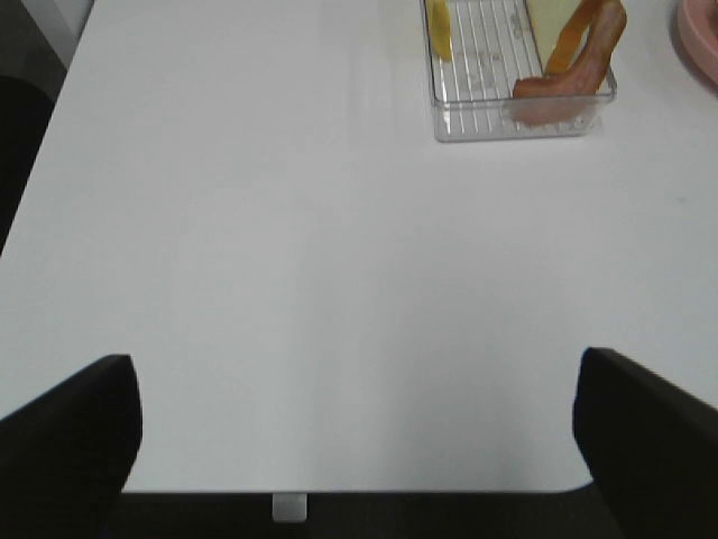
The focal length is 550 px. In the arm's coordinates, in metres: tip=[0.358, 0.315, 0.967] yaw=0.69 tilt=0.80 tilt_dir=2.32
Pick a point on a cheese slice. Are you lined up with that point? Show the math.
Cheese slice: at (554, 21)
Spot straight below the gripper: (373, 463)
Offset right in the image ≈ 0.152 m
Offset up in the image ≈ 0.338 m
Image right, in the arm's axes = (cos(yaw), sin(yaw)) = (cos(0.69), sin(0.69)) = (0.771, 0.637)
Image up, in the arm's axes = (-sin(yaw), cos(yaw)) = (-0.637, 0.771)
Move = offset right · image right + offset up · image up = 0.152 · (0.771, 0.637) + 0.338 · (-0.637, 0.771) = (-0.098, 0.357) m
Goal = tip + move = (0.358, 0.315) + (-0.098, 0.357) = (0.260, 0.672) m
Length of the move = √((-0.098)² + 0.357²) = 0.370 m
Lined up (within 0.02 m)? 0.370 ≥ 0.02, so no
